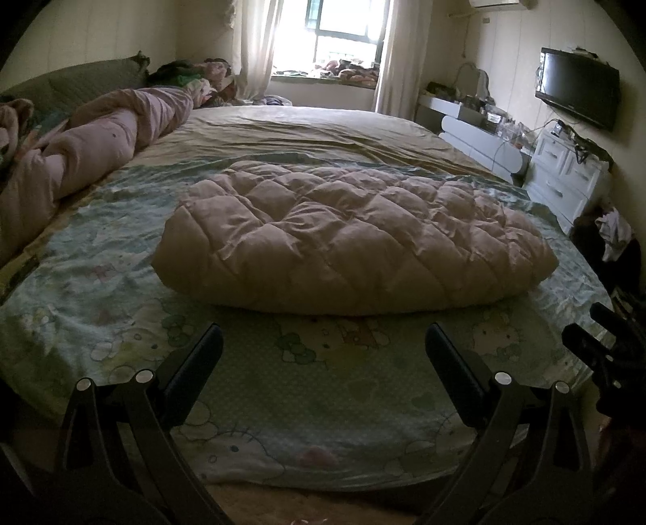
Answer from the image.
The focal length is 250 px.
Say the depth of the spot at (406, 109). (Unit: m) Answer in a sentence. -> From the viewpoint of this photo, the spot at (406, 109) is 2.43 metres away.
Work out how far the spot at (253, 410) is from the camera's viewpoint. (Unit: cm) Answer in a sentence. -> The spot at (253, 410) lies at roughly 19 centimetres from the camera.
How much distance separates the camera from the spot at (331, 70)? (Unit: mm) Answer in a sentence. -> From where the picture was taken, the spot at (331, 70) is about 2315 millimetres away.
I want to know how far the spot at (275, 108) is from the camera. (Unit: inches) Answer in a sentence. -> Seen from the camera, the spot at (275, 108) lies at a depth of 56 inches.
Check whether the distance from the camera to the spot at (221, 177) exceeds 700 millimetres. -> no
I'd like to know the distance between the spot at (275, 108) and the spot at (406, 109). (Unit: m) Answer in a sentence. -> Between the spot at (275, 108) and the spot at (406, 109), the distance is 1.81 metres.
